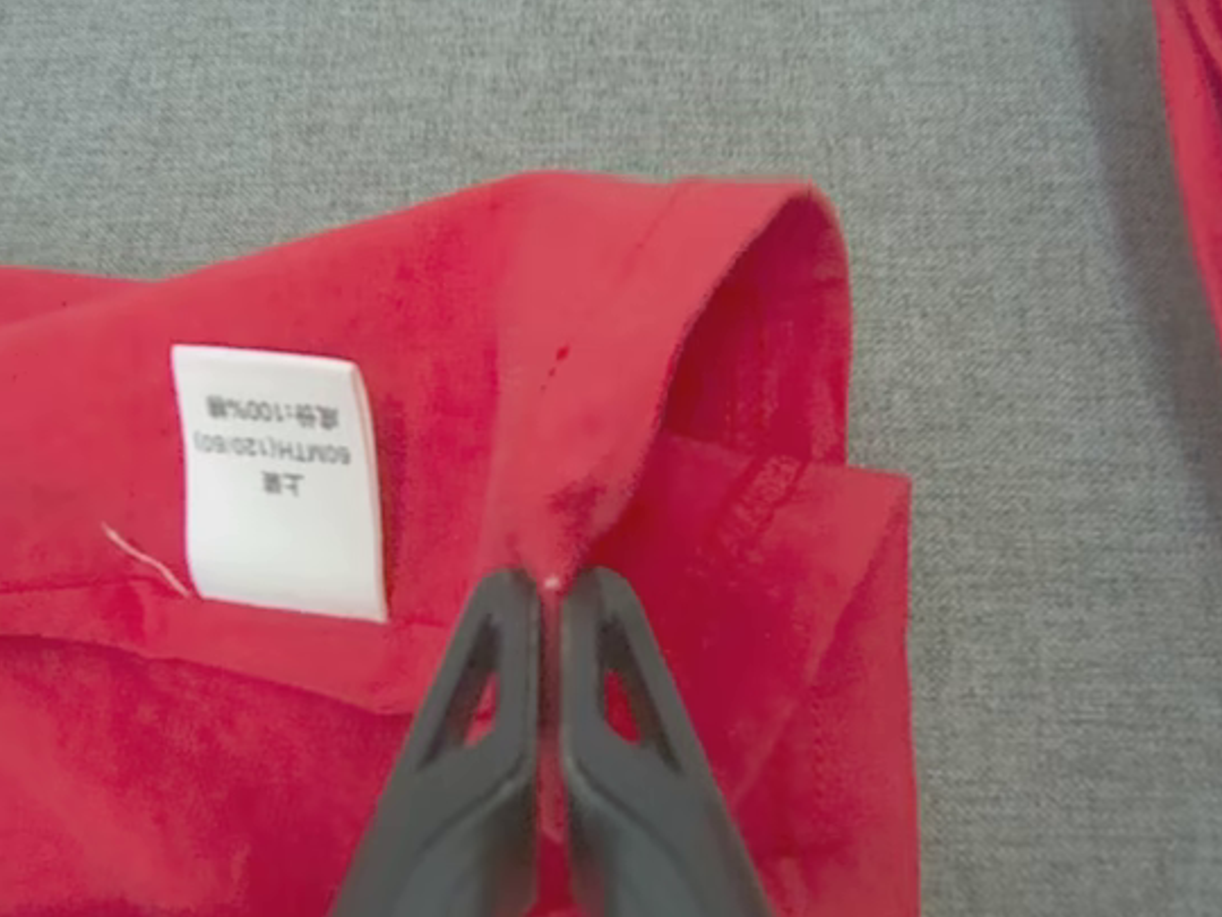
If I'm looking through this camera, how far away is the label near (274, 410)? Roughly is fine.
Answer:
around 0.14 m
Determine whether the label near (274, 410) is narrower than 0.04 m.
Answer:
yes
